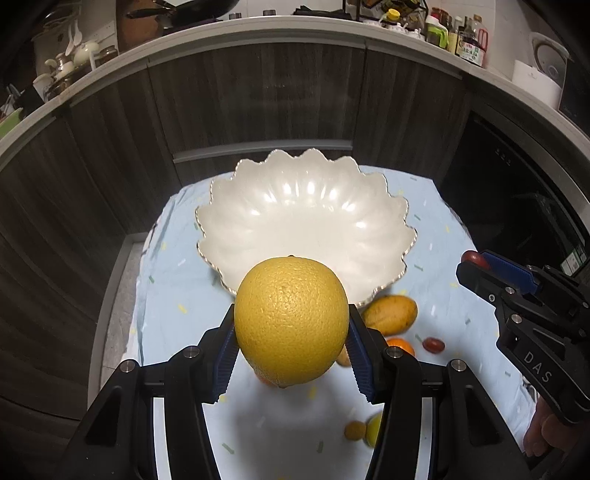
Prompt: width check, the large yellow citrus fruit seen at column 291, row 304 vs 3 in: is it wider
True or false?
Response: False

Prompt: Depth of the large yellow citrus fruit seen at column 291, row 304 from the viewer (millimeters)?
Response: 82 mm

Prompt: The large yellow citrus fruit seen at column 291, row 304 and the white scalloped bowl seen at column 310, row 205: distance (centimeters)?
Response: 30.5 cm

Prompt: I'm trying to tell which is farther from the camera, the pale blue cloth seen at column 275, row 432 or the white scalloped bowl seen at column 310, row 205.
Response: The white scalloped bowl

